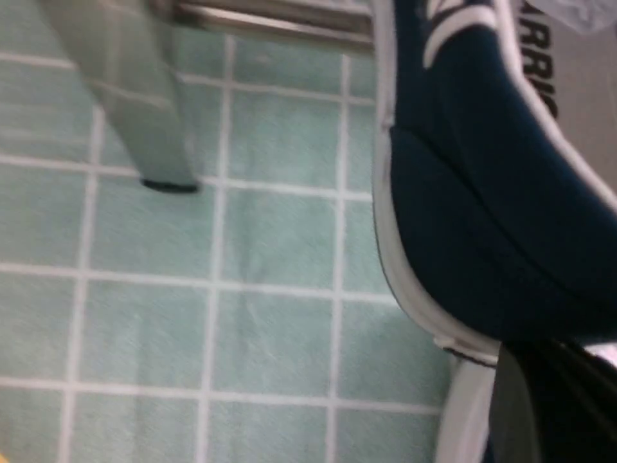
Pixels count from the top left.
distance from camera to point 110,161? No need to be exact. 221 millimetres
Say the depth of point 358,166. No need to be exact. 233 millimetres
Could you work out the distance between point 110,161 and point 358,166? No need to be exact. 96 millimetres
